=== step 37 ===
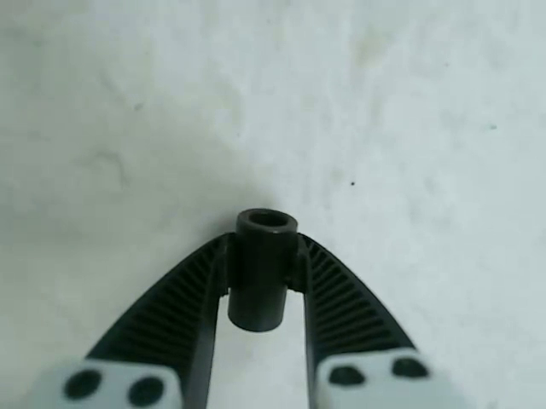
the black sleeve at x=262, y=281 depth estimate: 0.120 m
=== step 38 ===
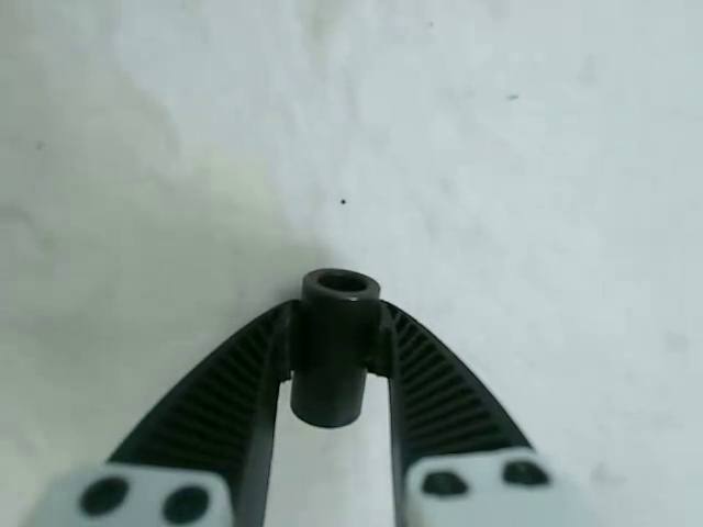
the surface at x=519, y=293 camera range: 0.137 m
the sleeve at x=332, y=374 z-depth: 0.121 m
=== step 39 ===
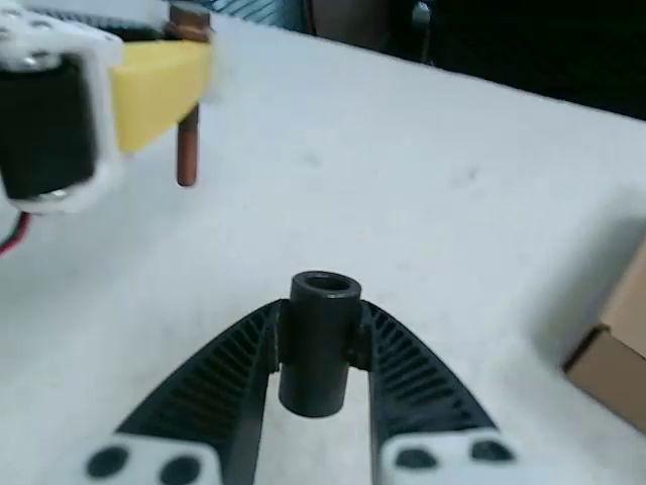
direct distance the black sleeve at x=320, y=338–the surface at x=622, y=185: 0.292 m
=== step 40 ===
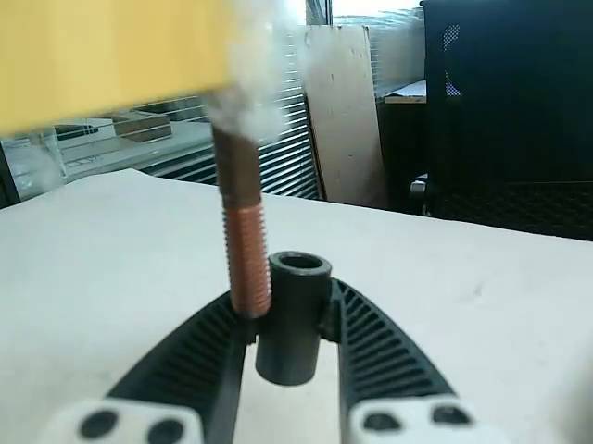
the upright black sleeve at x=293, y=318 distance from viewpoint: 0.119 m
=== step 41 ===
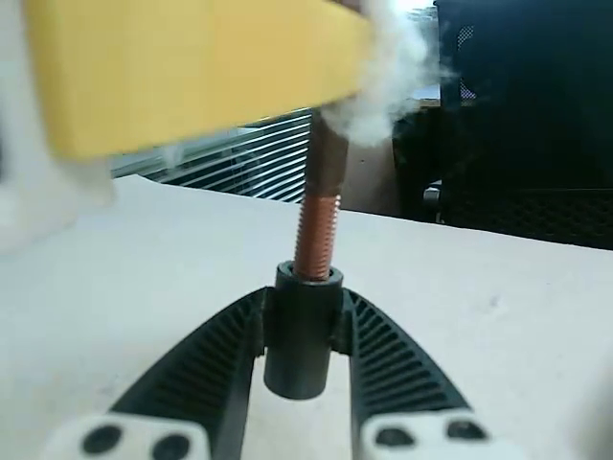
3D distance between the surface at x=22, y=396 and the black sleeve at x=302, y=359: 0.228 m
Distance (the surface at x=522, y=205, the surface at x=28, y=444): 0.719 m
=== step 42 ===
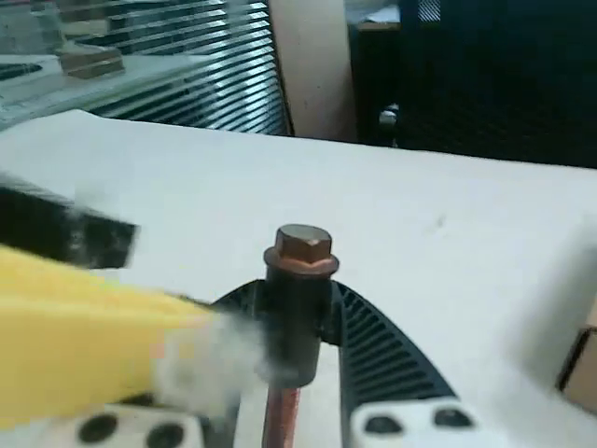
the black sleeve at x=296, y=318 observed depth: 0.120 m
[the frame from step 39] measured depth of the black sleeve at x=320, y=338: 0.123 m
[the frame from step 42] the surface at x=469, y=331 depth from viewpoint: 0.240 m
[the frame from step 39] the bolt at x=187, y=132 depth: 0.213 m
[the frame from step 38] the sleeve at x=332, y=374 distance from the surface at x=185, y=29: 0.090 m
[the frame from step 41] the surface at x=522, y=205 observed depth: 0.722 m
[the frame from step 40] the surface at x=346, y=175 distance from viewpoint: 1.512 m
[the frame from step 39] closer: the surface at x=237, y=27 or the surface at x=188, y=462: the surface at x=188, y=462
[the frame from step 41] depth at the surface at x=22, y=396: 0.260 m
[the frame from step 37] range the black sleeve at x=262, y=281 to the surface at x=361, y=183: 0.047 m
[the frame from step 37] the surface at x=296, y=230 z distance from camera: 0.121 m
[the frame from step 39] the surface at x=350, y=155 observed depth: 0.335 m
